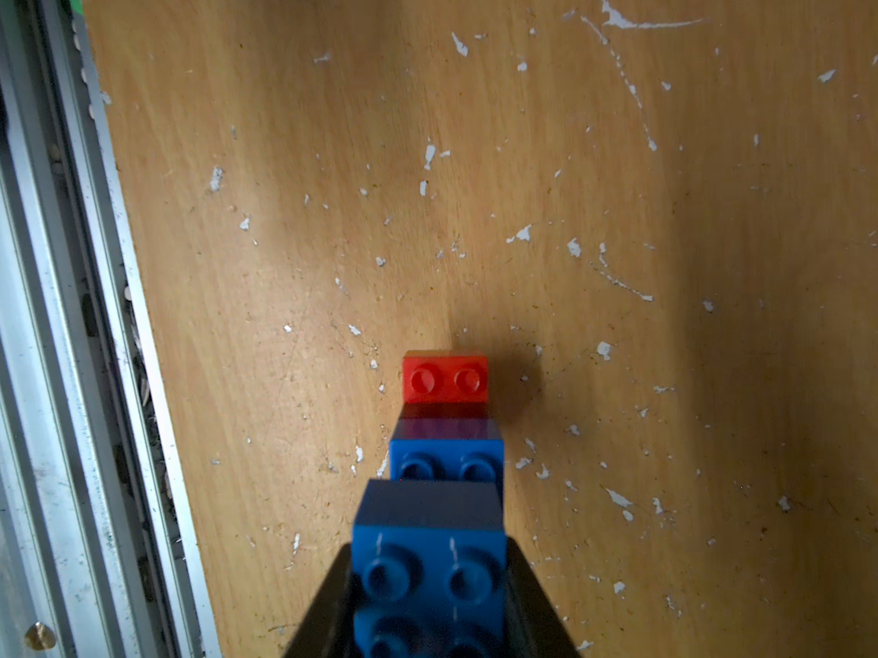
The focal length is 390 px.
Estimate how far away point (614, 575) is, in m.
0.206
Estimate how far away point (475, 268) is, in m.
0.195
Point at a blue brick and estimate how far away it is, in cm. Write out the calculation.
Location: (429, 545)
Opposite edges: (361, 584), (503, 584)
Size in the image = 503 - 361 = 142 px
True size ~ 2.7 cm
Depth = focal length * true size / size in the image = 390 * 2.7 / 142 = 7.4 cm
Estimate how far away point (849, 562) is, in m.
0.198
